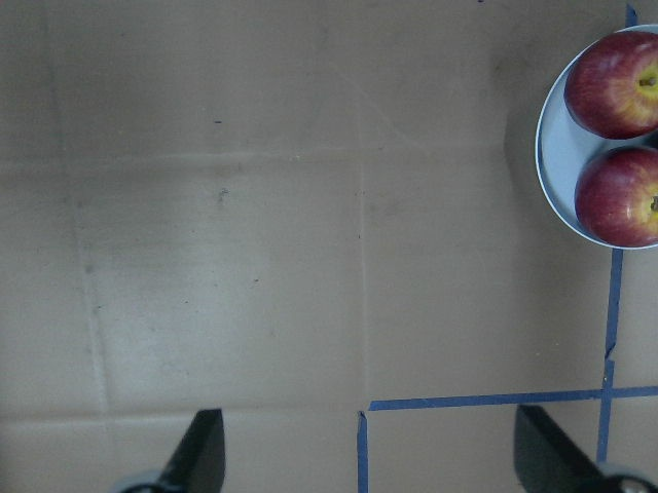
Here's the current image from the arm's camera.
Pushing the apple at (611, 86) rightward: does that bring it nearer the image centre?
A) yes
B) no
B
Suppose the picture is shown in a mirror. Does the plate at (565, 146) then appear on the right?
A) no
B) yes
A
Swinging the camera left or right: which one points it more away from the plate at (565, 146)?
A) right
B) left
B
